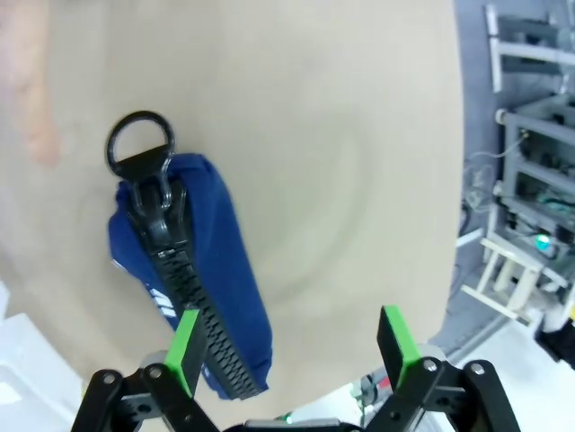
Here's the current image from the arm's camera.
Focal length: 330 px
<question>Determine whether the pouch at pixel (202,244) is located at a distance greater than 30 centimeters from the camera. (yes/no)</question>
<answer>no</answer>
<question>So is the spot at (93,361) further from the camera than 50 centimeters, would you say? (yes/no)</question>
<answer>no</answer>
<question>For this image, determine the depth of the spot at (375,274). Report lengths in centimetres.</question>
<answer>36.6</answer>
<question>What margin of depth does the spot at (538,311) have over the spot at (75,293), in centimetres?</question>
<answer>154.6</answer>
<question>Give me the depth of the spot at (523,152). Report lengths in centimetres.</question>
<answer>158.0</answer>
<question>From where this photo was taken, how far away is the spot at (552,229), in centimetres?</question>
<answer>148.2</answer>
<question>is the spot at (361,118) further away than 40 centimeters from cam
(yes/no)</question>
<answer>no</answer>
